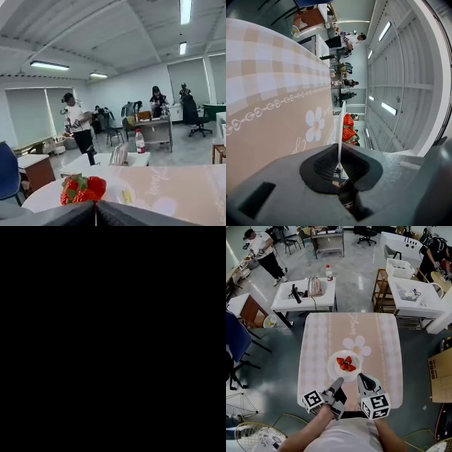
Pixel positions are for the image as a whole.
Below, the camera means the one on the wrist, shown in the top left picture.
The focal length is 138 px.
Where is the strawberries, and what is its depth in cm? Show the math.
Pixel: (84, 187)
Opposite edges: (62, 190), (106, 190)
Size in pixels = 106 - 62 = 44 px
Physical size ≈ 5.8 cm
Depth = focal length × physical size / size in pixels = 138 × 5.8 / 44 = 18.2 cm
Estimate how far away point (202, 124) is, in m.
3.441
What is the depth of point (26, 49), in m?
2.315
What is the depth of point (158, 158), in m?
2.755
